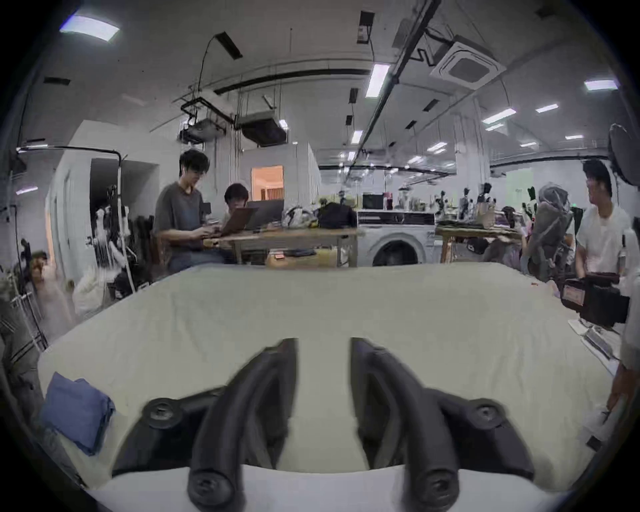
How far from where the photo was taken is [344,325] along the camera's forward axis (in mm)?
469

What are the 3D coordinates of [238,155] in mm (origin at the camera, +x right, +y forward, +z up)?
(-2716, 5357, 3366)

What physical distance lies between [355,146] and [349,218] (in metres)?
7.653

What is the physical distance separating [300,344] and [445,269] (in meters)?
0.850

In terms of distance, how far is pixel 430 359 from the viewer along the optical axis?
310 millimetres

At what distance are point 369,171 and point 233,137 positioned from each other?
5.606 metres

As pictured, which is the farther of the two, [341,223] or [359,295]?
[341,223]

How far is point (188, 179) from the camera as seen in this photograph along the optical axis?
3.613ft

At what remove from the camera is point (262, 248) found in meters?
1.353

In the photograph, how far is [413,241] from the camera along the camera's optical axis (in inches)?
48.32

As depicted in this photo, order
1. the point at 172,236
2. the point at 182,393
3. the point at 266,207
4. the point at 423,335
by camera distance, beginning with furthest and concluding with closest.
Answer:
1. the point at 266,207
2. the point at 172,236
3. the point at 423,335
4. the point at 182,393

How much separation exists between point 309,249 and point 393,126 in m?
8.352

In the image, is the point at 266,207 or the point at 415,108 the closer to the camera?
the point at 266,207

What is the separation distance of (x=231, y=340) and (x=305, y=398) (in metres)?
0.233

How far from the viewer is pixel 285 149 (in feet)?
18.107

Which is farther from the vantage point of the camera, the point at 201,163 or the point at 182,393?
the point at 201,163

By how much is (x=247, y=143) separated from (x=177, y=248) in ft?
19.882

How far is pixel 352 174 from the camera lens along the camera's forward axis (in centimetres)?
764.7

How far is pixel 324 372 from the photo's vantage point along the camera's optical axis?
31.4 cm

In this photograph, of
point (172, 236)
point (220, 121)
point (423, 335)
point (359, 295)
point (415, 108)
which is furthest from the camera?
point (415, 108)

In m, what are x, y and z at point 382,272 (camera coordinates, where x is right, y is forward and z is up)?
(0.302, 0.885, -0.075)

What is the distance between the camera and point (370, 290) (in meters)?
0.691

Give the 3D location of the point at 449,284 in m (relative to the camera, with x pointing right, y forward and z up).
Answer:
(0.543, 0.675, -0.117)
